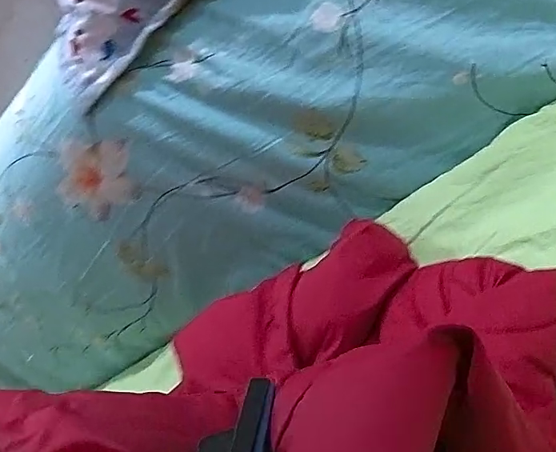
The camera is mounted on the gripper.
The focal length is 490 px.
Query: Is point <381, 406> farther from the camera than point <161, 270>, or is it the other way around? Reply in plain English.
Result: I'd go with point <161, 270>.
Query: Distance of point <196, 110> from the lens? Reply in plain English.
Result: Approximately 18.6 inches.
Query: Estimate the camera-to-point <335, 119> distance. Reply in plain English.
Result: It's about 17.7 inches away.
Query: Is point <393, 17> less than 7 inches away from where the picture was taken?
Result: no
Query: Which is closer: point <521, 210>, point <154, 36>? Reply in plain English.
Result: Point <521, 210> is the nearer one.
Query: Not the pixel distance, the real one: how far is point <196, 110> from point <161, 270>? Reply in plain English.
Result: About 7.9 inches.
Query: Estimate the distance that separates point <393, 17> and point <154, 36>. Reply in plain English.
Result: Looks like 9.2 inches.
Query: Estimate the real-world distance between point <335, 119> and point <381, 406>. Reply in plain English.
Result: About 15.1 inches apart.
